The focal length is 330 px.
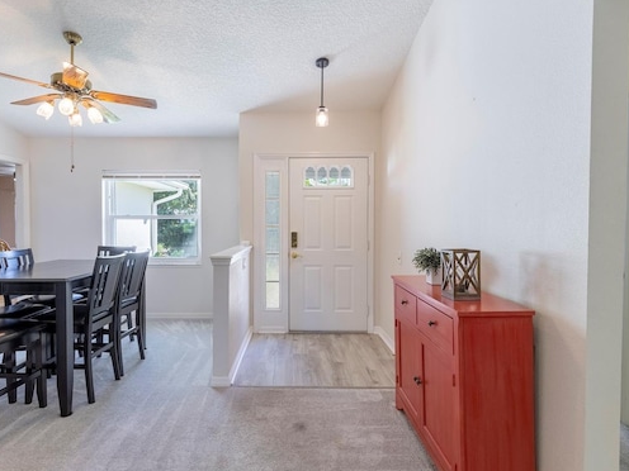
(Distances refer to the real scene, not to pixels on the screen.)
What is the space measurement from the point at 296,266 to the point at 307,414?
74.7 inches

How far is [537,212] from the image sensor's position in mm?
1417

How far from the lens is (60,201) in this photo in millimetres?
4261

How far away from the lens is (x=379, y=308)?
3.87 m

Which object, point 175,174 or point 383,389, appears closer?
point 383,389

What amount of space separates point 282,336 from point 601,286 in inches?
119

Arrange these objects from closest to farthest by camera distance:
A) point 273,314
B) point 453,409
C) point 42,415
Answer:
point 453,409, point 42,415, point 273,314

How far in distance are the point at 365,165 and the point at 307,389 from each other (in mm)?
2506

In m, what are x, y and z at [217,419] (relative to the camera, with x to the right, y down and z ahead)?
(-0.62, 1.16, 2.05)

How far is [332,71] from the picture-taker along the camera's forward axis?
10.2ft

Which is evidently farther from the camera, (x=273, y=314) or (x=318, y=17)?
(x=273, y=314)

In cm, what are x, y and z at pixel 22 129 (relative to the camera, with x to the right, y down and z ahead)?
(-382, -138, 400)

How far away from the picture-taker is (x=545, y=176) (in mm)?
1367

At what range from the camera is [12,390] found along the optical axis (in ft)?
6.75

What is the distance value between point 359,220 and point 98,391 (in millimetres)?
2939

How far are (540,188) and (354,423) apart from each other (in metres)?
1.64

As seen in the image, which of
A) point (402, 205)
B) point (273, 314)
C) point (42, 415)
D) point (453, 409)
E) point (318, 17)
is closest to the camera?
point (453, 409)

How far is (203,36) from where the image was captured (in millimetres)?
2554

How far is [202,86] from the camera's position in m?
3.23

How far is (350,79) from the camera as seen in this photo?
3239 mm

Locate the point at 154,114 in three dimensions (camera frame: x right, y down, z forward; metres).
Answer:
(-1.89, -1.42, 3.73)

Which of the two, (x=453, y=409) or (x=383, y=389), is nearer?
(x=453, y=409)

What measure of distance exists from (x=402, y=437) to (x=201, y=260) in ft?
11.0
